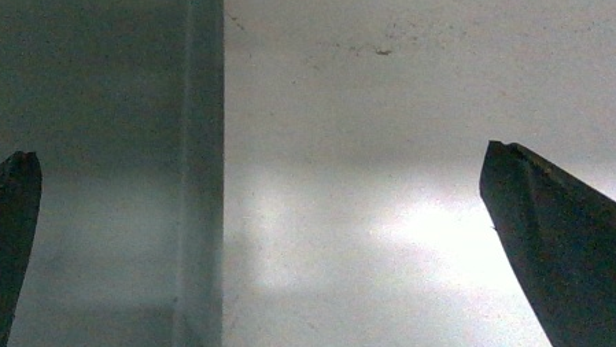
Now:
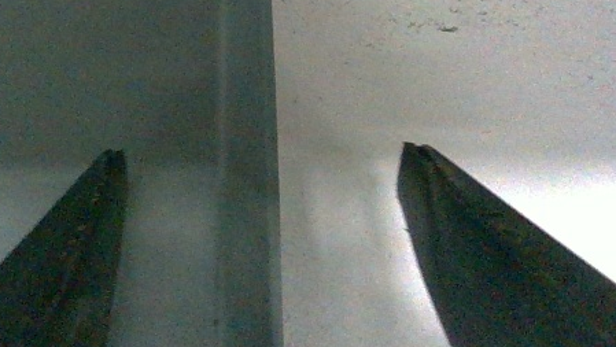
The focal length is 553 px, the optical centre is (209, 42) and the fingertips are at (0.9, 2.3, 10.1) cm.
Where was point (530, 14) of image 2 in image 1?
[455, 38]
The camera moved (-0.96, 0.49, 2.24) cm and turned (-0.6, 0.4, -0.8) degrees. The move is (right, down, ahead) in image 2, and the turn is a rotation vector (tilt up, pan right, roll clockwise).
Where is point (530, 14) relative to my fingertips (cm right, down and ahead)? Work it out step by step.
Match in image 1: (455, 38)
Lens distortion: small
With the camera's turn undone = (455, 38) rotated by (0.6, -0.4, 0.8) degrees = (450, 36)
Disparity in x = 450 − 530 = -80 px
Pixels from centre = 450 − 209 = 241 px
Depth = (focal length × move right − pixels from centre × move ahead) ÷ disparity = (553 × (-0.96) − 241 × 2.24) ÷ (-80) = (-530.88 − 539.84) ÷ (-80) = -1070.72 ÷ (-80) = 13.4 cm
Right of the camera = (x − centre x) × depth ÷ focal length = (530 − 209) × 13.4 ÷ 553 = 7.8 cm
Down from the camera = (y − centre y) × depth ÷ focal length = (14 − 42) × 13.4 ÷ 553 = -0.7 cm
From the fingertips = (right, down, depth) − fingertips = (7.8, -0.7, 13.4) − (0.9, 2.3, 10.1) = (6.9, -3.0, 3.3) cm
Would closing now pinch that exact spot? no
